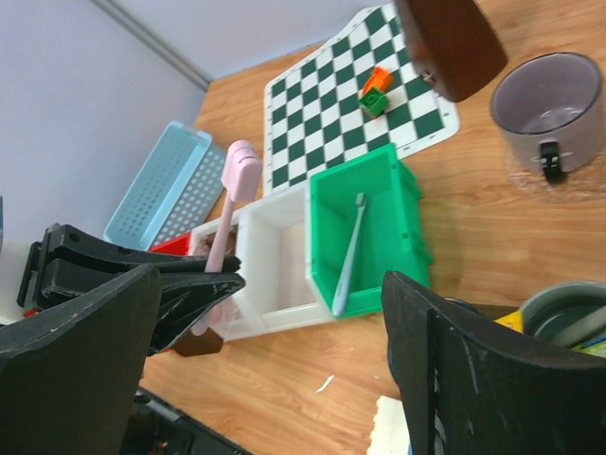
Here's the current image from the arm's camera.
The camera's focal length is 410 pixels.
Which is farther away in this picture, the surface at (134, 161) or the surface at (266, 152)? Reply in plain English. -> The surface at (134, 161) is the more distant one.
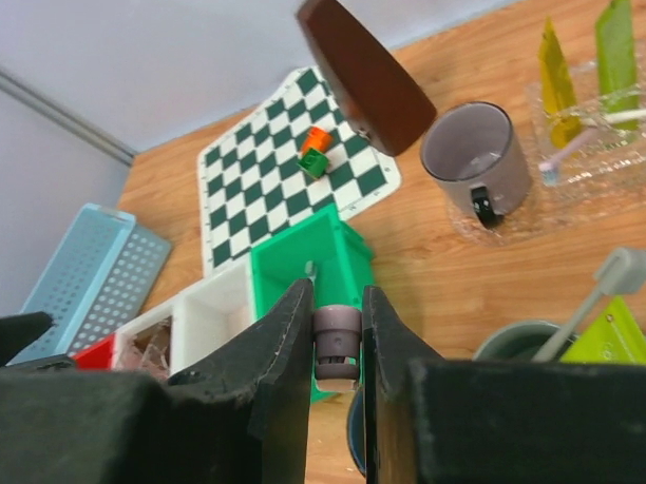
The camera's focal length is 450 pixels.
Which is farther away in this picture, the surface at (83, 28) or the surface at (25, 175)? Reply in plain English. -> The surface at (25, 175) is the more distant one.
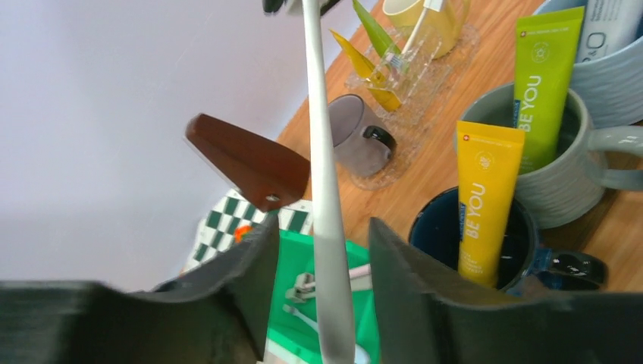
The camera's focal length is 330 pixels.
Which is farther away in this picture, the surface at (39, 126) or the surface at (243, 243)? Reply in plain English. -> The surface at (39, 126) is the more distant one.
